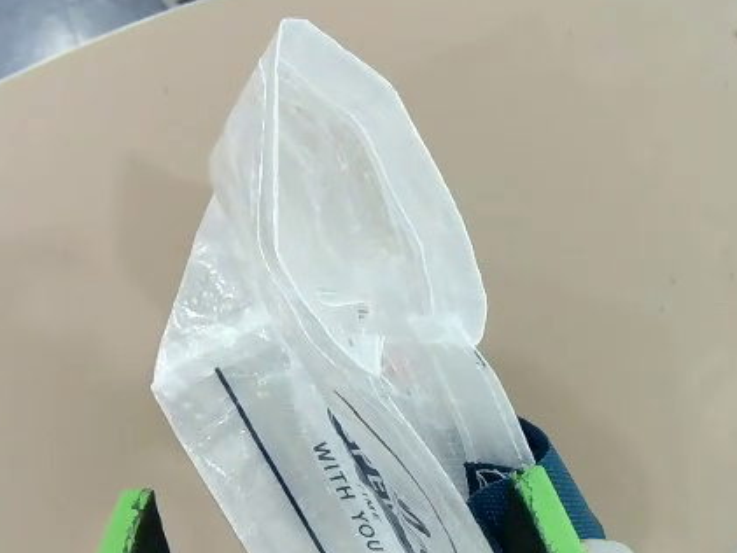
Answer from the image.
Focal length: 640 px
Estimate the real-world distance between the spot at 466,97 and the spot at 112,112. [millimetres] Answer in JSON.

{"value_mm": 221}

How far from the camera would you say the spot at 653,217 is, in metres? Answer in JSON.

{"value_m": 0.459}

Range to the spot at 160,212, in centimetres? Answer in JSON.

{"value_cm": 33.7}

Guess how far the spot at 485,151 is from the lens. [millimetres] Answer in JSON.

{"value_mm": 407}

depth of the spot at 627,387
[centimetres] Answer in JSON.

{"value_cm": 44.3}

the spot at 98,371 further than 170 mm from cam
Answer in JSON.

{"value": true}

